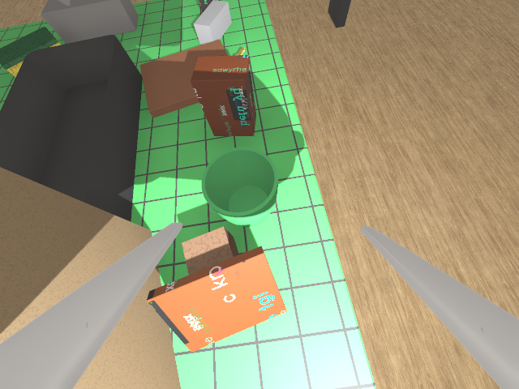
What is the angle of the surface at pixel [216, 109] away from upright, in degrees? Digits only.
0
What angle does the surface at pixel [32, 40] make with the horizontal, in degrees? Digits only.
0
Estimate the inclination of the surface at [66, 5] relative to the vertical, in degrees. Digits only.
89
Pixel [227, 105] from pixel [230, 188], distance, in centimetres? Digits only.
9
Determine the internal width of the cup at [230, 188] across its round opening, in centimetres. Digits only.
6
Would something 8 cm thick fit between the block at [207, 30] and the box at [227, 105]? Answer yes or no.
Yes.
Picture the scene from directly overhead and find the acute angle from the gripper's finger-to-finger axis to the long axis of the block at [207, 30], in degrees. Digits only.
69
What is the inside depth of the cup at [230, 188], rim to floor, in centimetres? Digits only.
6
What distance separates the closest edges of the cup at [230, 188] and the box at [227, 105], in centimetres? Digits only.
7
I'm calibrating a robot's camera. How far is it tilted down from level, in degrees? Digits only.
66
